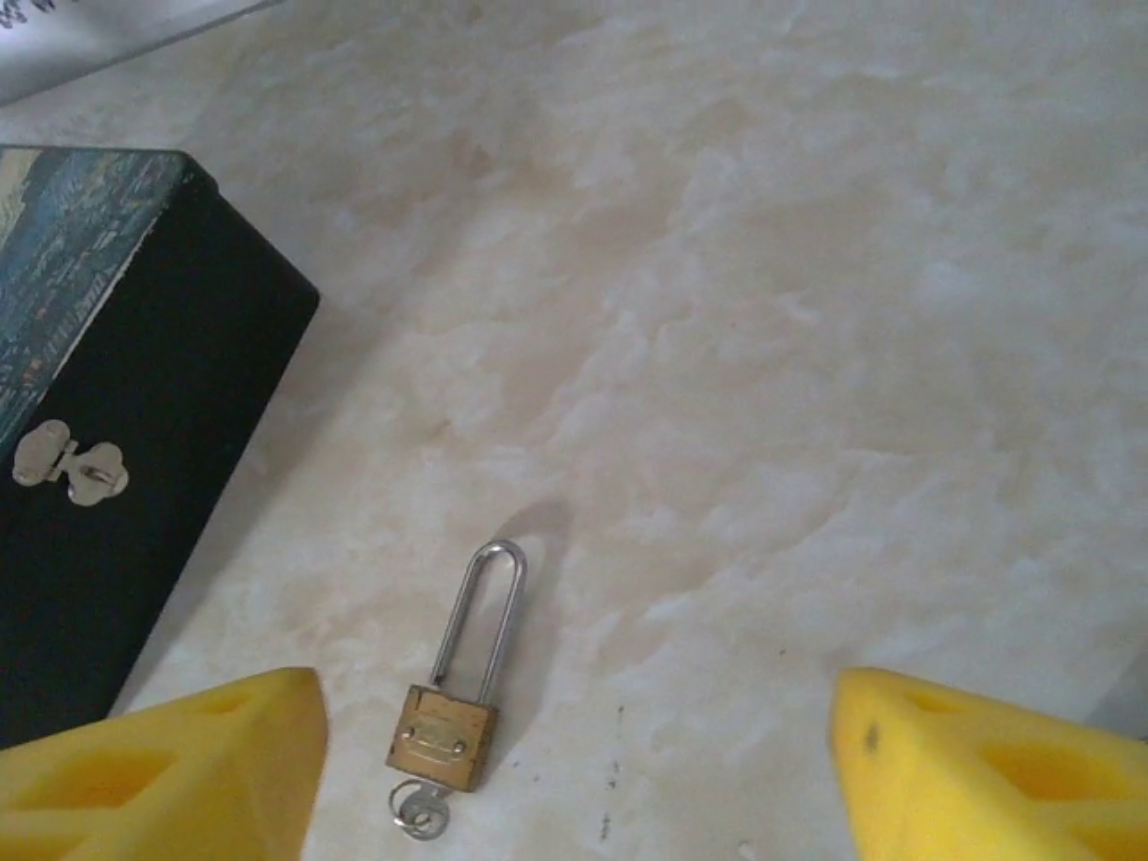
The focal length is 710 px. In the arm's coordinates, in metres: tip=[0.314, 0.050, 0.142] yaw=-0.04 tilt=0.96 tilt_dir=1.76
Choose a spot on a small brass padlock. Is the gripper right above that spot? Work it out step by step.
Small brass padlock: at (442, 734)
Where the gripper would land: (715, 753)
Error right in the image ≈ -0.082 m
Error up in the image ≈ 0.007 m
Image right, in the arm's axes = (cos(yaw), sin(yaw)) = (cos(-0.04), sin(-0.04)) = (0.999, -0.040)
Image up, in the arm's axes = (-sin(yaw), cos(yaw)) = (0.040, 0.999)
Move = error right × image right + error up × image up = -0.082 × (0.999, -0.040) + 0.007 × (0.040, 0.999) = (-0.082, 0.010) m
Target = tip + move = (0.314, 0.050) + (-0.082, 0.010) = (0.232, 0.060) m
Distance to move = √((-0.082)² + 0.010²) = 0.083 m
Lined up (within 0.02 m)? 0.083 ≥ 0.02, so no
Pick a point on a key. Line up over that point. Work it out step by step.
Key: at (418, 818)
Where the gripper would land: (715, 753)
Error right in the image ≈ -0.095 m
Error up in the image ≈ -0.018 m
Image right, in the arm's axes = (cos(yaw), sin(yaw)) = (cos(-0.04), sin(-0.04)) = (0.999, -0.040)
Image up, in the arm's axes = (-sin(yaw), cos(yaw)) = (0.040, 0.999)
Move = error right × image right + error up × image up = -0.095 × (0.999, -0.040) + (-0.018) × (0.040, 0.999) = (-0.096, -0.014) m
Target = tip + move = (0.314, 0.050) + (-0.096, -0.014) = (0.218, 0.036) m
Distance to move = √((-0.096)² + (-0.014)²) = 0.097 m
Already lined up (within 0.02 m)? 0.097 ≥ 0.02, so no
